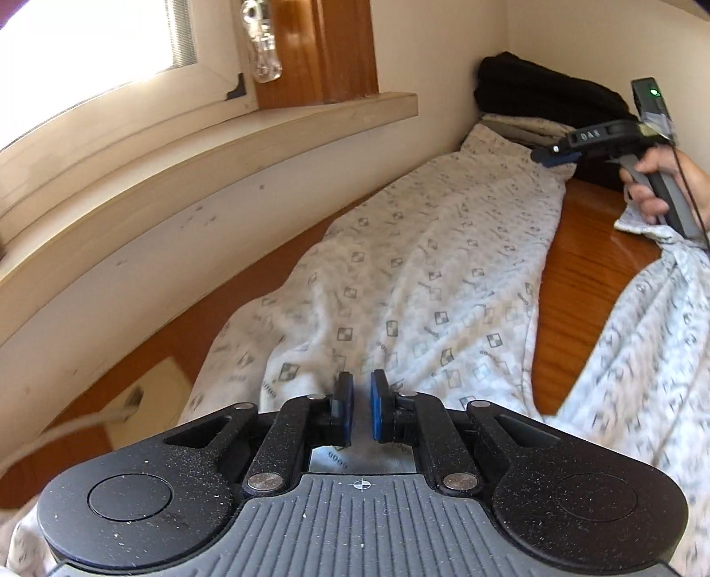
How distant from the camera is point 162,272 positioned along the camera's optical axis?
8.18 inches

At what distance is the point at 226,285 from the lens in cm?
25.4

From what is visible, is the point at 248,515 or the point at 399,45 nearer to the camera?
the point at 248,515

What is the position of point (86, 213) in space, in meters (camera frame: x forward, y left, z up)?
(0.124, 0.142, 0.045)

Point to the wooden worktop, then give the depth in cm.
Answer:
(577, 275), 22.8 cm

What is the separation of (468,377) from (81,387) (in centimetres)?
25.5

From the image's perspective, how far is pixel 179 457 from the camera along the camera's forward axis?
0.066 metres

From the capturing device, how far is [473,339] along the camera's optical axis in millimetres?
168

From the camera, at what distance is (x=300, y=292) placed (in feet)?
0.670

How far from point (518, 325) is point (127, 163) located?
0.330 meters

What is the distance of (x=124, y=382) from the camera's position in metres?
0.180

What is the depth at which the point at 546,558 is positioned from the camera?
0.037m

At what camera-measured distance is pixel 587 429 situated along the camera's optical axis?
0.127 meters

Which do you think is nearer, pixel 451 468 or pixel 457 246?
pixel 451 468

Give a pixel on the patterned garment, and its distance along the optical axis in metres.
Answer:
(426, 284), 0.210 metres

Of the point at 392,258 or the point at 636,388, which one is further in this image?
the point at 392,258

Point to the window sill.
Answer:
(266,129)

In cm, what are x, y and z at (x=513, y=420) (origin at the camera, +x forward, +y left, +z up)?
(8.7, -4.5, -3.5)

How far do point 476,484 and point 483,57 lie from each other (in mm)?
697

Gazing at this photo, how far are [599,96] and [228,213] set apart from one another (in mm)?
617
